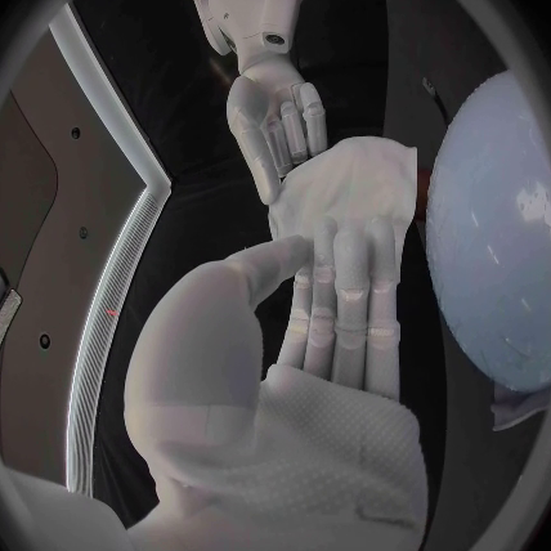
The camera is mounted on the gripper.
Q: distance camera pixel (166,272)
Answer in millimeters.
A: 921
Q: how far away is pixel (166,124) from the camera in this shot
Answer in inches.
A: 36.4
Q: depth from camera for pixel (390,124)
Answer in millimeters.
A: 398
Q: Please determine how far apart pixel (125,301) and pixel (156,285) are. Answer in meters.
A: 0.340
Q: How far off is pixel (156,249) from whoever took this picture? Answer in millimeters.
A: 1048
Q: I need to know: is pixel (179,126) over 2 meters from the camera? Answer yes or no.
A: No.
